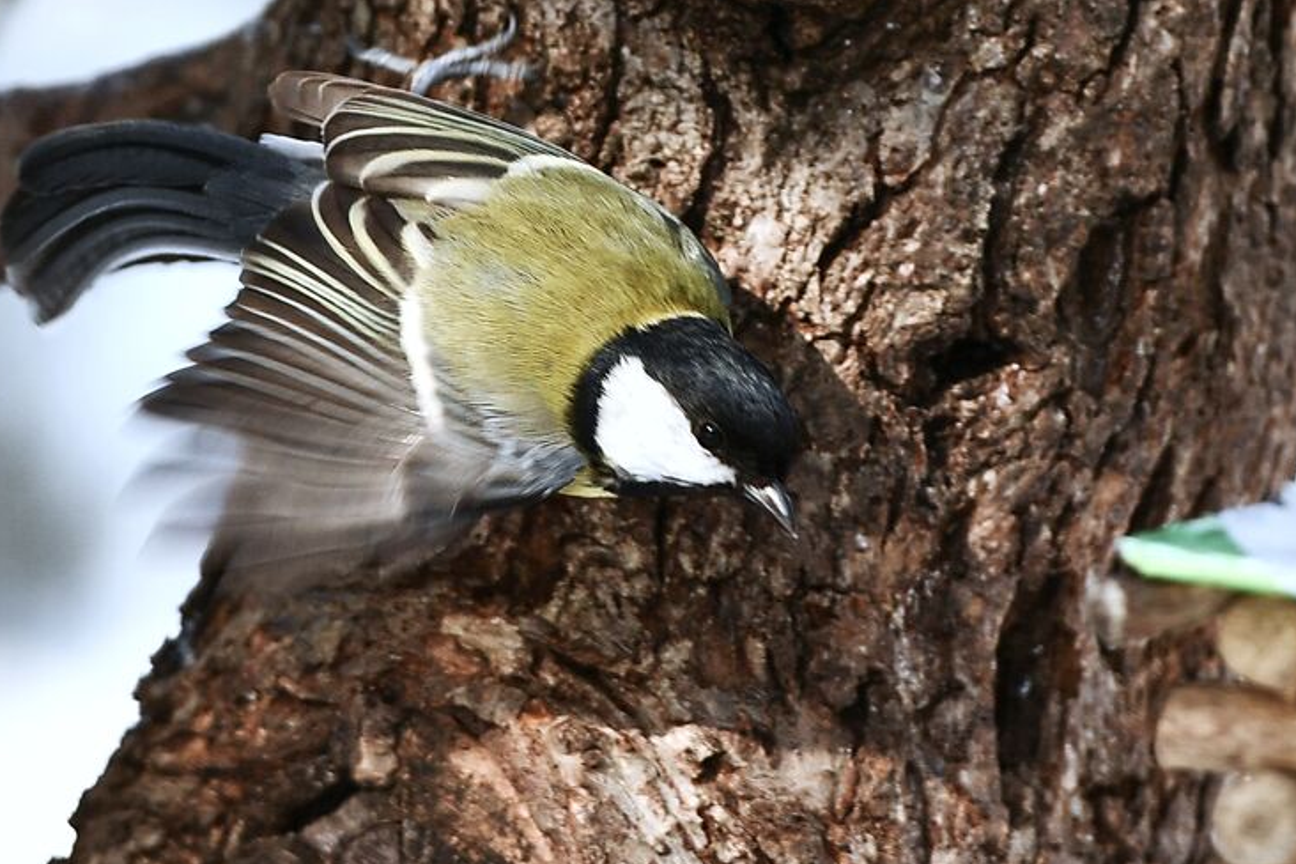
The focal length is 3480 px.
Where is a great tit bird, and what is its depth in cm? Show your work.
Pixel: (411, 319)
Edge pixels: (9, 200), (799, 438)
Size in pixels = √((799 - 9)² + (438 - 200)²) = 825 px
Real size ≈ 14.3 cm
Distance from the camera = focal length × real size / size in pixels = 3480 × 14.3 / 825 = 60.3 cm
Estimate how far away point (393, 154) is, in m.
0.60
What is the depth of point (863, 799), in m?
0.59
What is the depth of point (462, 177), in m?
0.60
